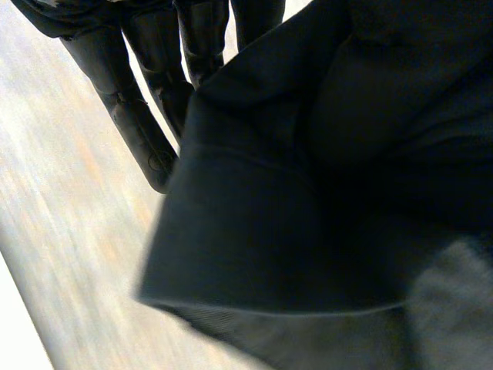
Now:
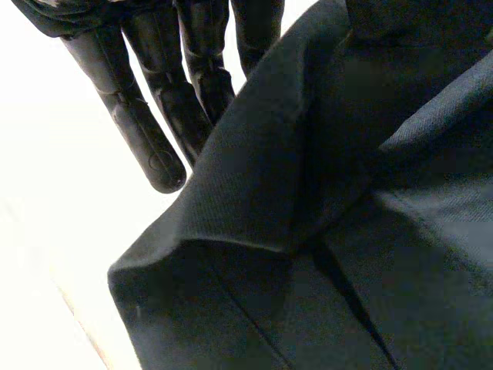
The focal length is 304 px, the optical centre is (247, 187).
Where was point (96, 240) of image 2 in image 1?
[75, 277]
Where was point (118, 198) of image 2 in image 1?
[97, 235]
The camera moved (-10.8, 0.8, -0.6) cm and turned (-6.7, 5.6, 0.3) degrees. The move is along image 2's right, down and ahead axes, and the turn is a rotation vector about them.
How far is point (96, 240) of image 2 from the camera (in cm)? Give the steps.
Match in image 1: (75, 277)
Lens distortion: small
With the camera's turn undone = (75, 277) rotated by (6.7, -5.6, -0.3) degrees = (39, 245)
Shift in x = 39 - 96 = -57 px
Pixels from centre = 39 - 247 = -208 px
Depth = (focal length * move right - pixels from centre * move ahead) / shift = (304 * (-10.8) - (-208) * (-0.6)) / (-57) = (-3283.2 - 124.8) / (-57) = -3408 / (-57) = 59.8 cm
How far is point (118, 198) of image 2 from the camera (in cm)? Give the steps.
Match in image 1: (97, 235)
Lens distortion: small
With the camera's turn undone = (97, 235) rotated by (6.7, -5.6, -0.3) degrees = (60, 202)
Shift in x = 60 - 118 = -58 px
Pixels from centre = 60 - 247 = -187 px
Depth = (focal length * move right - pixels from centre * move ahead) / shift = (304 * (-10.8) - (-187) * (-0.6)) / (-58) = (-3283.2 - 112.2) / (-58) = -3395.4 / (-58) = 58.5 cm
